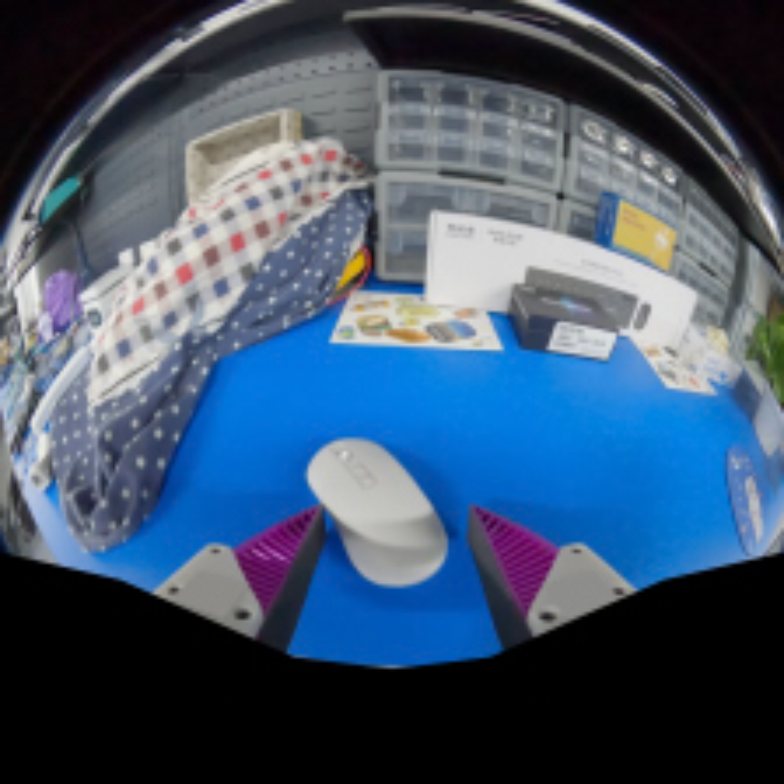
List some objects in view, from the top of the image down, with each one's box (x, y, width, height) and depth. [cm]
- checkered cloth: [88, 140, 280, 266]; 26.1 cm
- clear plastic drawer cabinet: [374, 172, 182, 112]; 39.1 cm
- clear plastic drawer cabinet: [556, 200, 42, 42]; 35.9 cm
- white cardboard box: [427, 210, 269, 140]; 38.2 cm
- small black box: [508, 284, 108, 76]; 33.0 cm
- illustrated paper card: [332, 290, 172, 60]; 40.8 cm
- white computer mouse: [308, 438, 140, 150]; 16.4 cm

